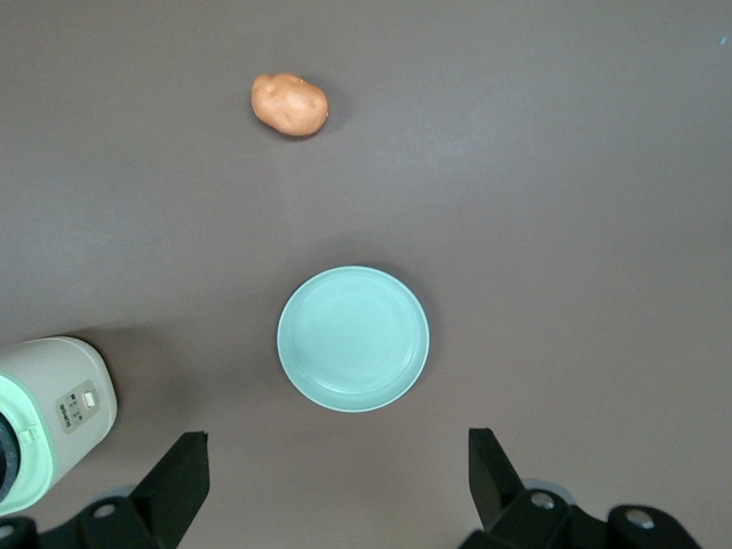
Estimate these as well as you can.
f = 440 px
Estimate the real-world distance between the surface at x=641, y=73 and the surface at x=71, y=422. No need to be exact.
81 cm.
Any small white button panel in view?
Yes.
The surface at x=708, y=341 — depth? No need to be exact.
61 cm.
